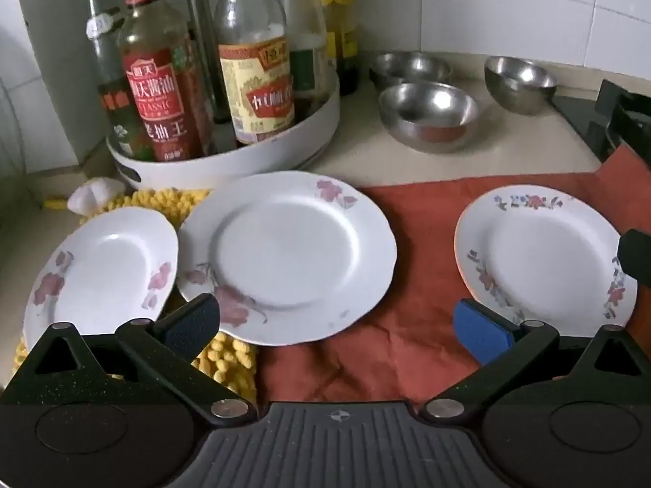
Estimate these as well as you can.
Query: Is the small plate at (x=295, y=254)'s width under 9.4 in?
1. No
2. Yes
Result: 2. Yes
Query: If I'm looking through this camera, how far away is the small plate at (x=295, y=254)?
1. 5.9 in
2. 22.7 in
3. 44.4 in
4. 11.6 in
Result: 4. 11.6 in
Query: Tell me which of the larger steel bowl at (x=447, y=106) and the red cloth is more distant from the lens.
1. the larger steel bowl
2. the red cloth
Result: 1. the larger steel bowl
